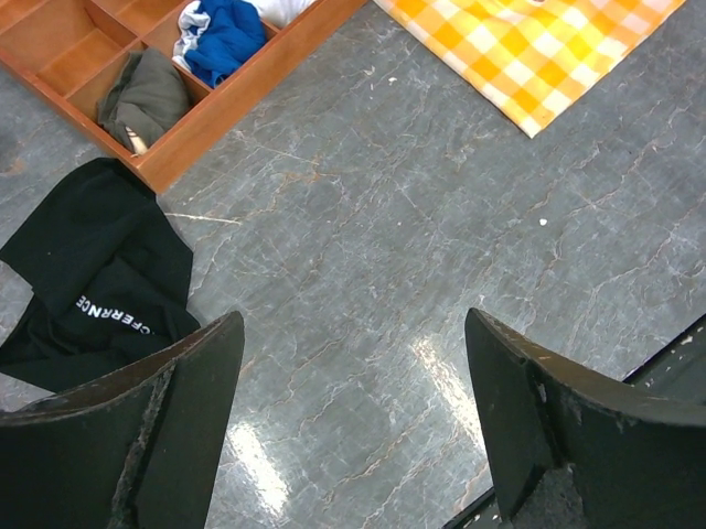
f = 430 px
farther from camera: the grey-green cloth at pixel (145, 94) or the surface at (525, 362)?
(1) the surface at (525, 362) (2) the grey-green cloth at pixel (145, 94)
2
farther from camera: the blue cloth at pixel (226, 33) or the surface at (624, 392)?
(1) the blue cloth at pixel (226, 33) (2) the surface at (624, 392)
1
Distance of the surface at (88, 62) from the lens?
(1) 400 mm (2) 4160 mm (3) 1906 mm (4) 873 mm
1
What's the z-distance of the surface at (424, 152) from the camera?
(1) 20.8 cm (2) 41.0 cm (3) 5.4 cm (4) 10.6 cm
2
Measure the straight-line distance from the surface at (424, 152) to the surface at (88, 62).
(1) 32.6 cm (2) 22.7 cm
1
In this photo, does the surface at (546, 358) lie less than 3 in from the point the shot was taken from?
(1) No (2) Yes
1
